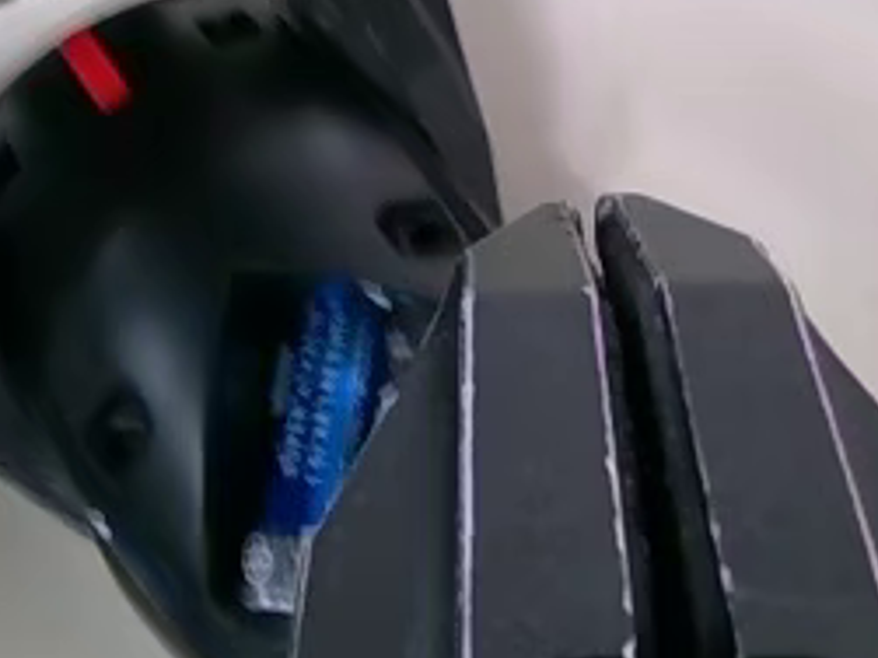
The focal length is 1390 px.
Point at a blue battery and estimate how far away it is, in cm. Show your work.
Pixel: (334, 372)
Opposite edges: (256, 610), (364, 285)
Apparent span = sqrt((364 - 256)**2 + (610 - 285)**2) = 342 px
Real span ~ 3.7 cm
Distance from the camera = focal length * real span / apparent span = 1390 * 3.7 / 342 = 15.0 cm
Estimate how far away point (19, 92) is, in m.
0.179
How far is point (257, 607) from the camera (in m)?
0.150
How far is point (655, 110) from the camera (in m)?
0.193
